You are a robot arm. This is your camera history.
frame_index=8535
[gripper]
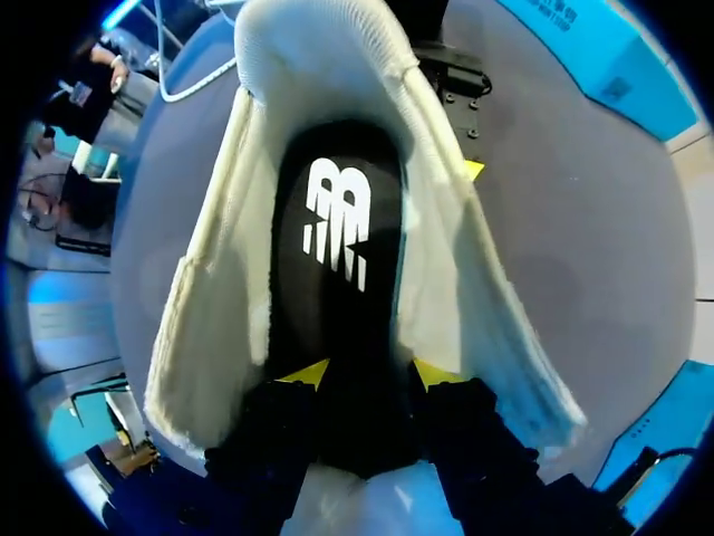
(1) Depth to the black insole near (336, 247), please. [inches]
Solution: 4.0
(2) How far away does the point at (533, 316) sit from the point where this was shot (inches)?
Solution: 5.0
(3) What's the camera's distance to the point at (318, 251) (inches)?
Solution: 4.0
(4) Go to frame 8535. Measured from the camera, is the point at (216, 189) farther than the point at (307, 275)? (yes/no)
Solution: no
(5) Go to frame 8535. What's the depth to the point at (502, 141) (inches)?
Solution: 5.2
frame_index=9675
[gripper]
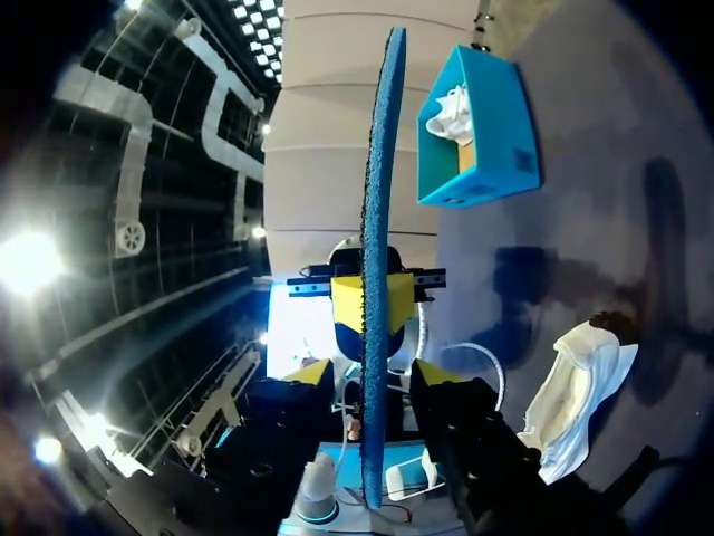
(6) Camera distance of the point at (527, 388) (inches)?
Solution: 13.2
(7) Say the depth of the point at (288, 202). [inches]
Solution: 70.0
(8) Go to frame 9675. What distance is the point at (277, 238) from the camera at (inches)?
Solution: 74.7
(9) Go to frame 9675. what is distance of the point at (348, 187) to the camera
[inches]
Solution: 69.1
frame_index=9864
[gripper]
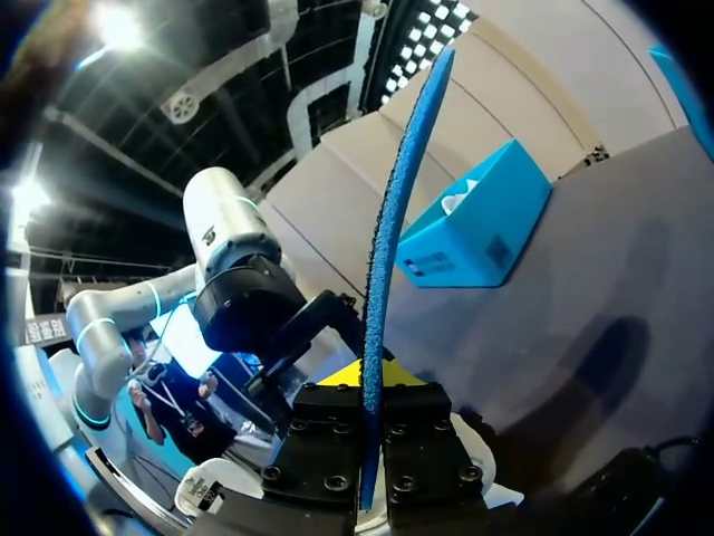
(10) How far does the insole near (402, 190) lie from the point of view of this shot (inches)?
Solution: 2.7
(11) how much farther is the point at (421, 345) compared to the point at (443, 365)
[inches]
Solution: 3.8
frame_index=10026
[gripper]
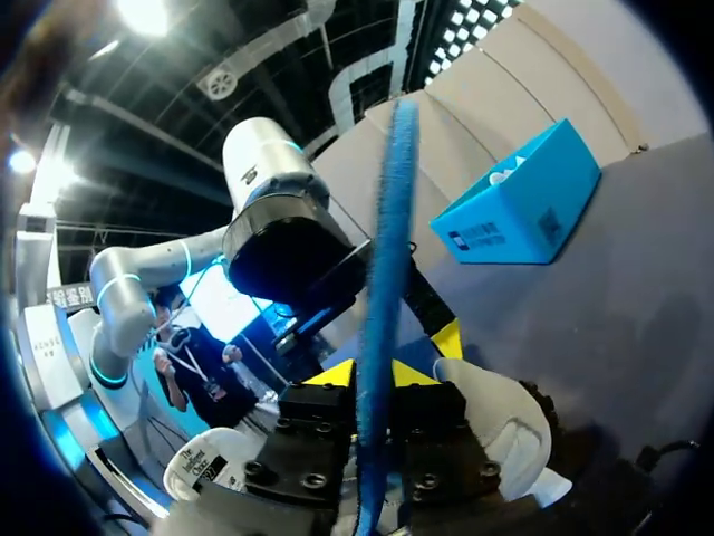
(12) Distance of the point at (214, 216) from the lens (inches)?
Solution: 200.8
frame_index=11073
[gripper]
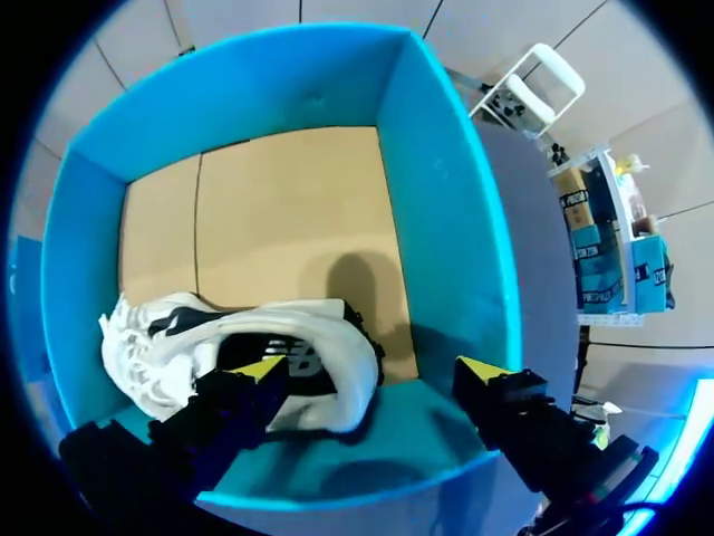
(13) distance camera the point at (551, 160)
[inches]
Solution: 57.4
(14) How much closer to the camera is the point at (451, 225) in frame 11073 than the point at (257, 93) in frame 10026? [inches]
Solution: 115.8
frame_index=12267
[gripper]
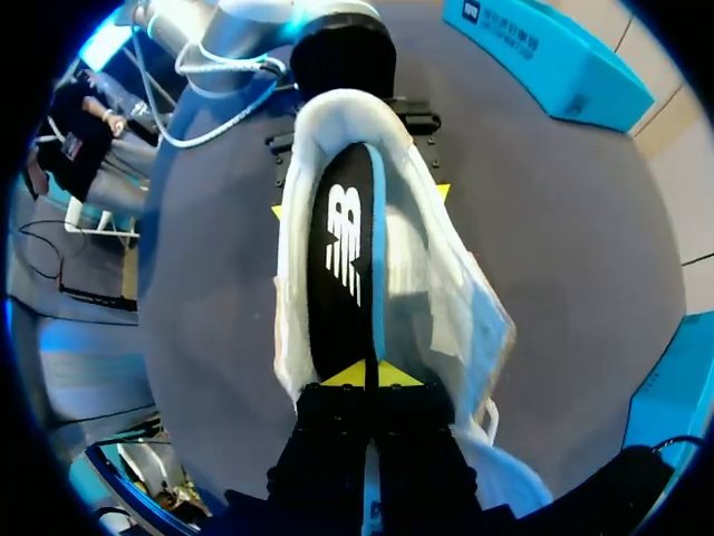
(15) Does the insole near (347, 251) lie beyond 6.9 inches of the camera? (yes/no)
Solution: no
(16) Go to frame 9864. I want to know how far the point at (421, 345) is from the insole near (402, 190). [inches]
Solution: 14.6
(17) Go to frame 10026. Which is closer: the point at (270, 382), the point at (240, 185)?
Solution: point at (240, 185)
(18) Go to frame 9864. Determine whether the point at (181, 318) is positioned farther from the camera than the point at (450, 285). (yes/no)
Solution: yes
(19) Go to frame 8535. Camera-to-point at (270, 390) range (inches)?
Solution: 3.0
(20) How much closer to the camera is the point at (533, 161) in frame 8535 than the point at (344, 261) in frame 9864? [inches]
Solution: 69.4
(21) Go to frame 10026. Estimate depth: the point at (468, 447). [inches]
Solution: 2.1
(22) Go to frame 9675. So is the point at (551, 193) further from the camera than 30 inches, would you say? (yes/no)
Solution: no
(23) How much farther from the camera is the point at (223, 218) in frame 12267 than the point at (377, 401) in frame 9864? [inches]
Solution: 5.3
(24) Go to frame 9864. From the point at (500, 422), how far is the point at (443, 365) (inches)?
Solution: 5.7
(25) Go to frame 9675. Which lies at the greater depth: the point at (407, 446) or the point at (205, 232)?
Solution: point at (205, 232)
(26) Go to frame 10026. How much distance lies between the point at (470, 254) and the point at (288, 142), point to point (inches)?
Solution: 17.9
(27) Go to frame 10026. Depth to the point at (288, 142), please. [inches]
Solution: 8.5
